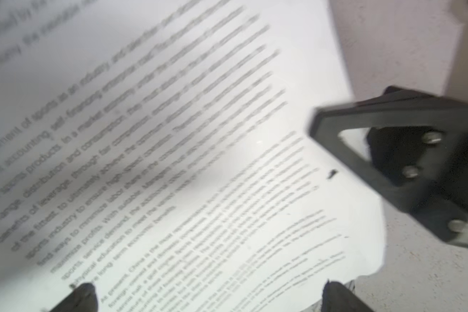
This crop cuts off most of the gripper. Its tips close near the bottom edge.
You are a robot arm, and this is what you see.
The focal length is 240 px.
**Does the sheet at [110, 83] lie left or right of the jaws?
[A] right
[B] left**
B

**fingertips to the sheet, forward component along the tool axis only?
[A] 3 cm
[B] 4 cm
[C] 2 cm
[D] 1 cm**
B

